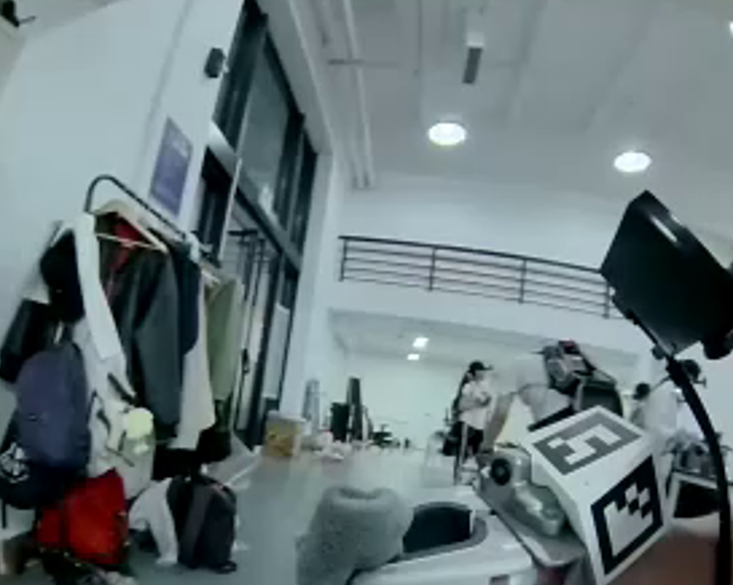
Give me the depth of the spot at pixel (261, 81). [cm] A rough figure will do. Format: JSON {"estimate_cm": 378}
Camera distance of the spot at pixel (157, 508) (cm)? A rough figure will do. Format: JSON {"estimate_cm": 119}
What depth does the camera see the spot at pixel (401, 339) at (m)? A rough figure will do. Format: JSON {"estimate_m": 5.27}
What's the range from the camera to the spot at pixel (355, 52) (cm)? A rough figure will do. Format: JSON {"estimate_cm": 437}
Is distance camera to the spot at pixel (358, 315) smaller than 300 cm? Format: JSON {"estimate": false}
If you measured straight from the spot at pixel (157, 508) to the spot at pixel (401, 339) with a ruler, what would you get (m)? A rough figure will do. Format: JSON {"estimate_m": 4.26}
